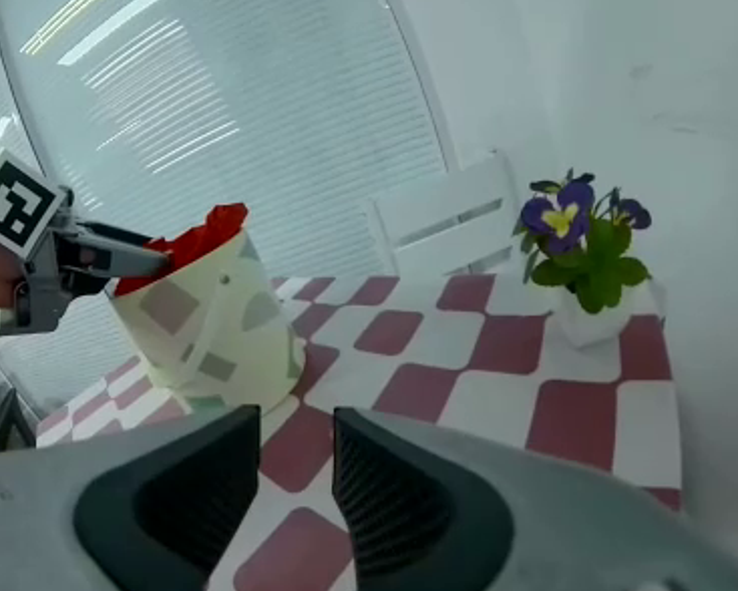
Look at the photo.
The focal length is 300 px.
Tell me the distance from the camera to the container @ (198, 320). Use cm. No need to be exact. 25 cm
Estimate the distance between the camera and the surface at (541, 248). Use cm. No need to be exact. 23 cm
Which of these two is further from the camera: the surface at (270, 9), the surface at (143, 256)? The surface at (270, 9)
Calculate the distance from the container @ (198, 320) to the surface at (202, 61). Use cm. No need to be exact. 68 cm
